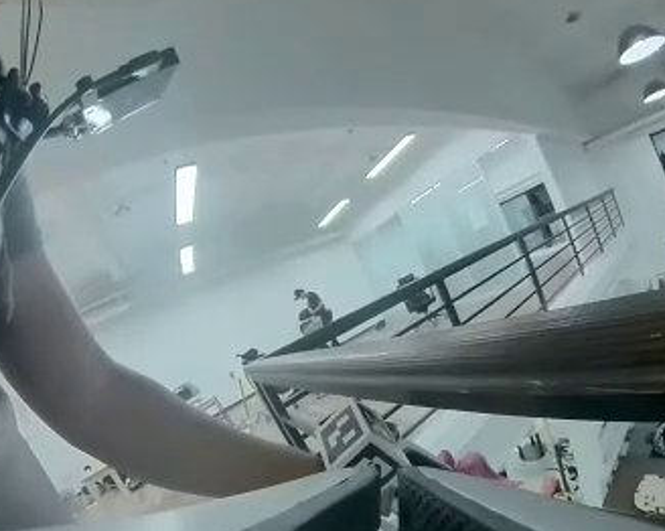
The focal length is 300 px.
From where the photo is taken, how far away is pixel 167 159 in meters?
3.888

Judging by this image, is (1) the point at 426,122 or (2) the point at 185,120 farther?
(1) the point at 426,122

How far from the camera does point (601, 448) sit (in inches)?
84.11

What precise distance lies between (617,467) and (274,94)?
211.32 inches

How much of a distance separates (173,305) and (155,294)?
0.442 m

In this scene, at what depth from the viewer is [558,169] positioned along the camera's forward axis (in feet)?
13.152

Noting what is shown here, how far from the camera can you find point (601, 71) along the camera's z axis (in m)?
4.237

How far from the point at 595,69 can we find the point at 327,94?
601.8 centimetres

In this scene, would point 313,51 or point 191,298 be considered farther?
point 191,298

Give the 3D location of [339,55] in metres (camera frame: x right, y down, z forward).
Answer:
(0.003, -1.472, 2.011)

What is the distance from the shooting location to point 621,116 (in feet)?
15.077

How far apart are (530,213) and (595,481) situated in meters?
7.171

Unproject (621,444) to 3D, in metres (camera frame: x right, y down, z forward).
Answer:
(4.080, 2.457, 2.672)

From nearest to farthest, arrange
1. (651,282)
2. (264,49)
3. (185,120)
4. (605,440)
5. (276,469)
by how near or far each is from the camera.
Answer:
(276,469)
(185,120)
(264,49)
(605,440)
(651,282)

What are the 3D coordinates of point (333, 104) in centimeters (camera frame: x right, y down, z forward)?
(-1.7, -100.0, 185.8)

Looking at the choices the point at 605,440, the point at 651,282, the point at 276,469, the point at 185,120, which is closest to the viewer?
the point at 276,469

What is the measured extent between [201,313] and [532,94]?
23.967 feet

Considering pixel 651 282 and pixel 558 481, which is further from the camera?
pixel 651 282

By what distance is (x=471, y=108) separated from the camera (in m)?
2.602

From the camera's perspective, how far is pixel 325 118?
192.4 centimetres

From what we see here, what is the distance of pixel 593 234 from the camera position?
4.102m

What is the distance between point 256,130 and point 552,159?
14.741 feet

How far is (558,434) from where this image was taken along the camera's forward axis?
8.907ft
